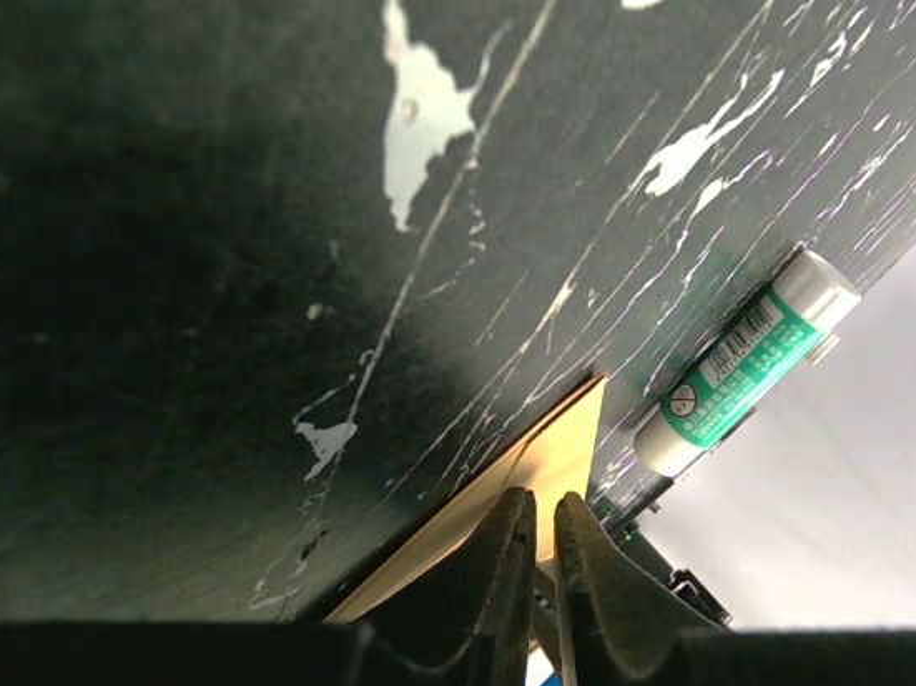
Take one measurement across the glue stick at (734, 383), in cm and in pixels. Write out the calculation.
True size ≈ 7.7 cm
Opposite edges: (653, 469), (839, 272)
Size in the image = sqrt((839 - 653)^2 + (469 - 272)^2) = 271 px
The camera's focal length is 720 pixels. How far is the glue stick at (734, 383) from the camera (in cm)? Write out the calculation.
Depth = focal length * true size / size in the image = 720 * 7.7 / 271 = 20.5 cm
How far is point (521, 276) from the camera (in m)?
0.069
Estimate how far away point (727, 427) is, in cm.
20.7
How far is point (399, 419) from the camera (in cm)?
7.5
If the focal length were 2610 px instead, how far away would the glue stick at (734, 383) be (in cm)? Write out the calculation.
Depth = focal length * true size / size in the image = 2610 * 7.7 / 271 = 74.2 cm
